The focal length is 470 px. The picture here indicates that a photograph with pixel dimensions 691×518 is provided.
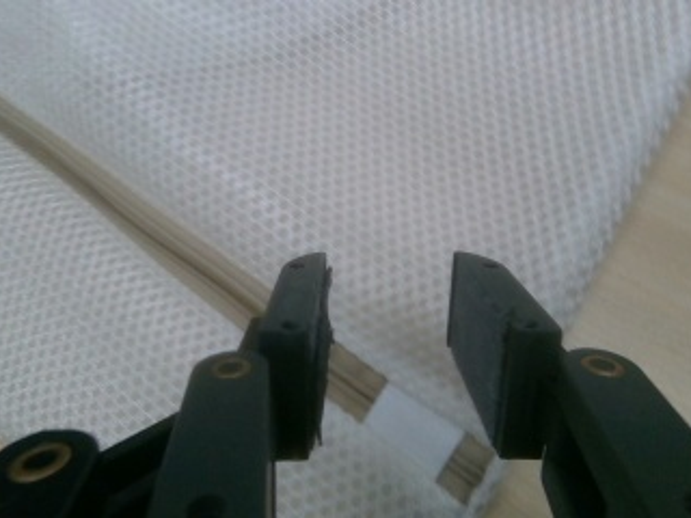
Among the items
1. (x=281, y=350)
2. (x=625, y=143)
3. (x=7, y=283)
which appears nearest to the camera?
(x=281, y=350)

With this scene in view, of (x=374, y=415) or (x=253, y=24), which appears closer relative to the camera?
(x=374, y=415)

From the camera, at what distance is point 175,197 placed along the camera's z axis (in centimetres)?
16.6

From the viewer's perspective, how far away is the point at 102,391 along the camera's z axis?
0.15 metres

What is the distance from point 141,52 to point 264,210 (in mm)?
90

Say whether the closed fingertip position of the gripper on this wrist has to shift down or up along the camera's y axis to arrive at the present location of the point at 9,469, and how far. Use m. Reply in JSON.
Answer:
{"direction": "down", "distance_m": 0.017}

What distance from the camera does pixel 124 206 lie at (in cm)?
17.4

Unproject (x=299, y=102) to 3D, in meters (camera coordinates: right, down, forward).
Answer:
(-0.017, -0.058, 0.173)

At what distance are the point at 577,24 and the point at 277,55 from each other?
107mm

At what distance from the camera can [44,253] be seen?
0.557 ft

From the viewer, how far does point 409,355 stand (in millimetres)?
122

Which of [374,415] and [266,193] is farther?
[266,193]

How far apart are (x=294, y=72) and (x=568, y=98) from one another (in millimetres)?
97

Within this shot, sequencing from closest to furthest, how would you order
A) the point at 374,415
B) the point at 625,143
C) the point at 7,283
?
the point at 374,415 < the point at 625,143 < the point at 7,283

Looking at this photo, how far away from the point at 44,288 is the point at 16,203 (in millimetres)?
40

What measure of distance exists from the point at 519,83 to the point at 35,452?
16.2 cm

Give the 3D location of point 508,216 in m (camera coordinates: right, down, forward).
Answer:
(0.050, -0.013, 0.143)

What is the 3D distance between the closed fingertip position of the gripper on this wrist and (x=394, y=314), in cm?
2.0

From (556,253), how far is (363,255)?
0.06 m

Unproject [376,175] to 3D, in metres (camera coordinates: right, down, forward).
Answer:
(0.010, -0.028, 0.157)

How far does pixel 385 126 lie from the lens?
0.16 meters

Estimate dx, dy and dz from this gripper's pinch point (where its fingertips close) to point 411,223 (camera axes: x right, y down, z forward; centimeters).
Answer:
(1.2, -1.8, 3.6)

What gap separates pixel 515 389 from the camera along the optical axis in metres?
0.07

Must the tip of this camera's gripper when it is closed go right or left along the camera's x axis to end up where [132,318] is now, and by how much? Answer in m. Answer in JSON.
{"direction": "left", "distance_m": 0.080}

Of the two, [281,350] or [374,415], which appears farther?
[374,415]

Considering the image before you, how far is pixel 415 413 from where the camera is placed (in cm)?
11.5

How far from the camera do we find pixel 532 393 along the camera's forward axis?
70 mm
